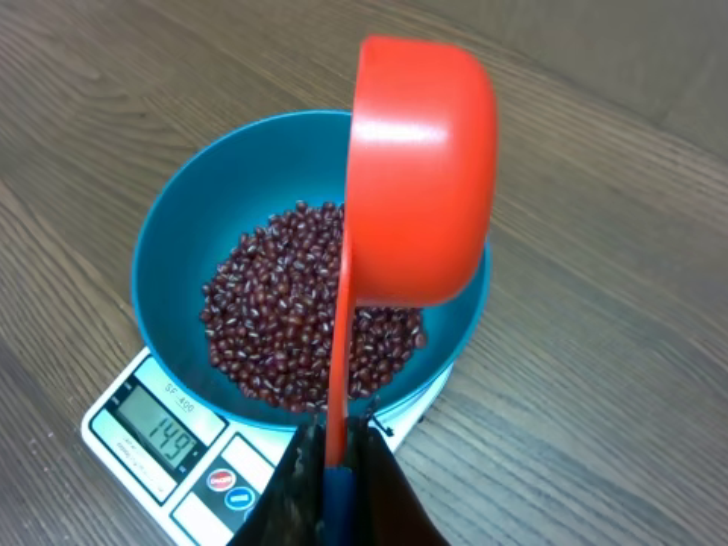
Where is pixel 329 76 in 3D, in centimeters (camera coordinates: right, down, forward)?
(-3.0, -17.0, 42.4)

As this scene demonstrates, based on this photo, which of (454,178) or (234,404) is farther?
(234,404)

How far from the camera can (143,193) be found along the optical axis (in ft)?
1.224

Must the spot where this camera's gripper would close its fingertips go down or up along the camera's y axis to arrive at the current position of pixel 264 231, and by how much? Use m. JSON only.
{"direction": "up", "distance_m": 0.060}

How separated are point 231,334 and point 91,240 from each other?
0.562ft

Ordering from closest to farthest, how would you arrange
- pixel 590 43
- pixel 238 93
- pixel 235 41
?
1. pixel 590 43
2. pixel 238 93
3. pixel 235 41

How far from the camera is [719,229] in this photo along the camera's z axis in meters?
0.348

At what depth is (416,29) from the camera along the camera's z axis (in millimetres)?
449

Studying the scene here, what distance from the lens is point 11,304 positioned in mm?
333

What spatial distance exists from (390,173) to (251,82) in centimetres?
37.3

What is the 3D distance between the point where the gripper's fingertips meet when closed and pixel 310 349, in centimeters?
16.0

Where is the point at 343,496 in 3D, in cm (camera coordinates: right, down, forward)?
(-0.3, 3.3, 7.2)

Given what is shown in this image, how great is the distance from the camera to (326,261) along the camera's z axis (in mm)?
279

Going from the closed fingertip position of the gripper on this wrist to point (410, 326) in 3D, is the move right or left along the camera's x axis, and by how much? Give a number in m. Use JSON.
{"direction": "right", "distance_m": 0.027}

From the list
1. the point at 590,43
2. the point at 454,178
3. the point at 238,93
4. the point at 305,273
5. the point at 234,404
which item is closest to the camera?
the point at 454,178

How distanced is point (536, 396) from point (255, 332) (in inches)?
6.75

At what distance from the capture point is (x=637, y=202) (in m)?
0.360

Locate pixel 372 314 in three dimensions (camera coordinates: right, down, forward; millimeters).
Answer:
(4, 23, 268)

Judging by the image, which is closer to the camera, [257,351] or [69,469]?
[257,351]

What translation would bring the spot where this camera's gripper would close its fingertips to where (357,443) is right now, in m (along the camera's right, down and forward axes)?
(0.001, -0.005, -0.010)

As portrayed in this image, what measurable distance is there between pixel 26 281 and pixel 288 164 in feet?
0.703

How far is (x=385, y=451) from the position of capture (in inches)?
3.18

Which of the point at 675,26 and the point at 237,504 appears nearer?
the point at 237,504

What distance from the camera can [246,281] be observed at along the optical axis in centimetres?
27.4

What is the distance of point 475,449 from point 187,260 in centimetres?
19.6

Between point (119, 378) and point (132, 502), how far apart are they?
7.1cm

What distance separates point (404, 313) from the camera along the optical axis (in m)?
0.273
